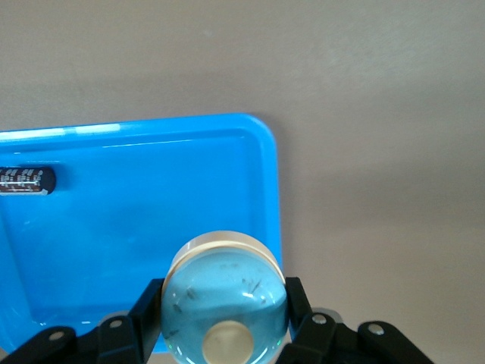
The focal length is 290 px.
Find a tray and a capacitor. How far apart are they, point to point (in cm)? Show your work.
Tray: pixel (145, 186), depth ≈ 31.7 cm
Capacitor: pixel (17, 180), depth ≈ 28.4 cm
Offset across the image ≈ 11.5 cm
Depth offset = 31.7 − 28.4 = 3.3 cm
Distance = √(offset across the image² + depth offset²) = √(11.5² + 3.3²) = 12.0 cm
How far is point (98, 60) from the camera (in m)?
0.29
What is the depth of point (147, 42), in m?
0.28
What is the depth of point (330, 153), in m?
0.31
